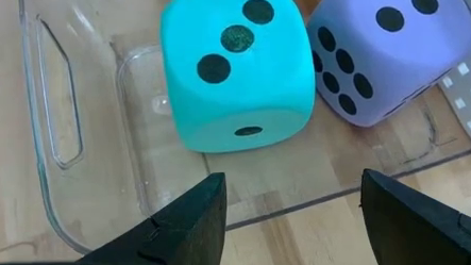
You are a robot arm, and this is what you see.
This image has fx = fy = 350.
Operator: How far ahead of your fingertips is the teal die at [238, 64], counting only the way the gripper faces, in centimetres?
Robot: 9 centimetres.
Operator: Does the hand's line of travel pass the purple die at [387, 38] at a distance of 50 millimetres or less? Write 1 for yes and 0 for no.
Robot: 0
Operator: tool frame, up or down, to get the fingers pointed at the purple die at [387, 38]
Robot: Up.
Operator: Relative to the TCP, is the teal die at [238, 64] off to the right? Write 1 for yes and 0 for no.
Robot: 0
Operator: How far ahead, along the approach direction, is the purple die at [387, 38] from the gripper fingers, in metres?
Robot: 0.11 metres.
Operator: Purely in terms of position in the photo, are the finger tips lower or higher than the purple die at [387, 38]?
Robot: Lower.
